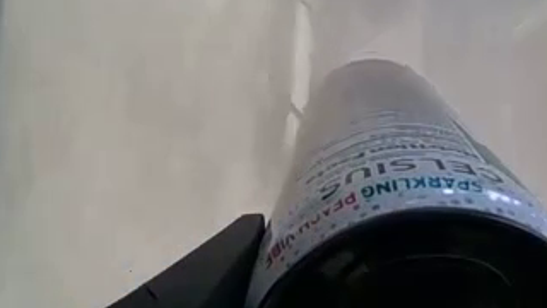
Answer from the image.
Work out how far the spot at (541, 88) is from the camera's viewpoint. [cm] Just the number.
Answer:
24
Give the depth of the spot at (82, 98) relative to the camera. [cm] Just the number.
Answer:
28
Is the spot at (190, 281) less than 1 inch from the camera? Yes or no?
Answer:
no
